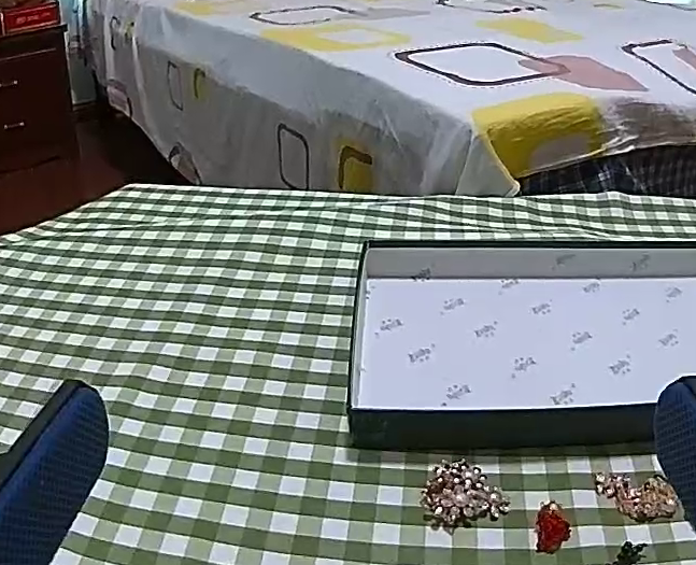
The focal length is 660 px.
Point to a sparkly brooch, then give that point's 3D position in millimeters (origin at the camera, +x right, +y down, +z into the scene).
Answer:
(462, 494), at (64, 123, 364)

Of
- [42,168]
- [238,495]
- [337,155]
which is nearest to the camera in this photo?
[238,495]

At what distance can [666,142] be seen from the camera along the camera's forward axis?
945 millimetres

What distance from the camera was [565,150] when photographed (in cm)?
81.6

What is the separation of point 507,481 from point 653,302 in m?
0.243

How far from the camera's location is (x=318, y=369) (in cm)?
48.2

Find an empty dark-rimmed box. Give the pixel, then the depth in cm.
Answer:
(580, 429), 39.6 cm

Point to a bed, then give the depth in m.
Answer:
(435,67), 0.940 m

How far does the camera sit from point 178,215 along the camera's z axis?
679mm

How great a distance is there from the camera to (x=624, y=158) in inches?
35.00

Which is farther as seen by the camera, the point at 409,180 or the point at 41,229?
the point at 409,180

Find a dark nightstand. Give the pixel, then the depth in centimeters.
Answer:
(6,99), 196.1 centimeters

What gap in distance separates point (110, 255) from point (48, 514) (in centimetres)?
56.2

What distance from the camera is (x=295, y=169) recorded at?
3.607ft

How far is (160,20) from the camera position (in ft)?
5.089

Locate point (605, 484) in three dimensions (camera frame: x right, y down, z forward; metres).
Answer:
(0.154, 0.127, 0.372)

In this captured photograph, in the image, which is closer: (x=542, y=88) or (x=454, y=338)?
(x=454, y=338)

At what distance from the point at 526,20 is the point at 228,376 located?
3.775ft

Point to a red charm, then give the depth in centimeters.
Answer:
[553, 526], 33.9 centimeters

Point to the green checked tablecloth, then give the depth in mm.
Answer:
[189,368], 480 mm

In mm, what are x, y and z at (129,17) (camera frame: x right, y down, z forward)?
(-641, -745, 1733)

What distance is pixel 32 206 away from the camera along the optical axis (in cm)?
187.6

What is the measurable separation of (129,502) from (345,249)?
1.090 feet
